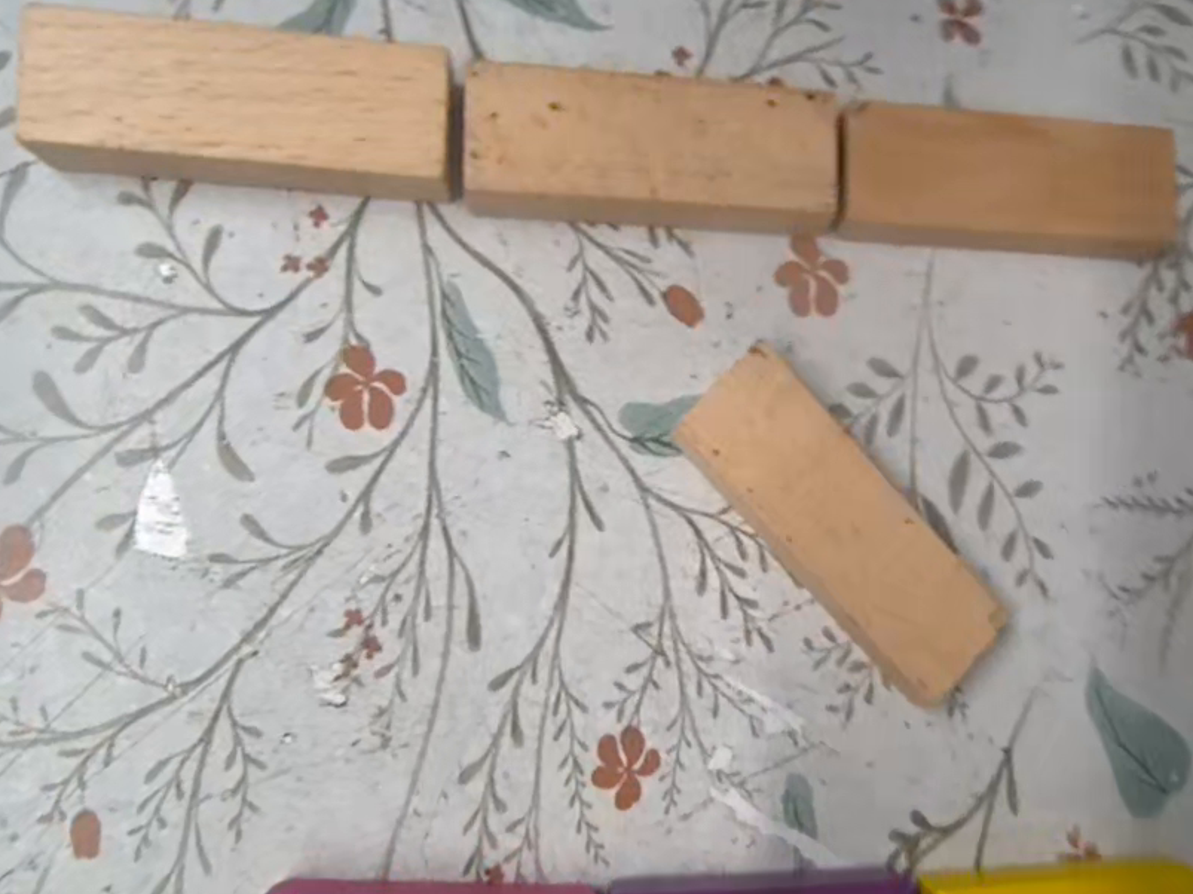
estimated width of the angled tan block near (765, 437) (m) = 0.027
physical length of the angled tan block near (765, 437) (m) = 0.075
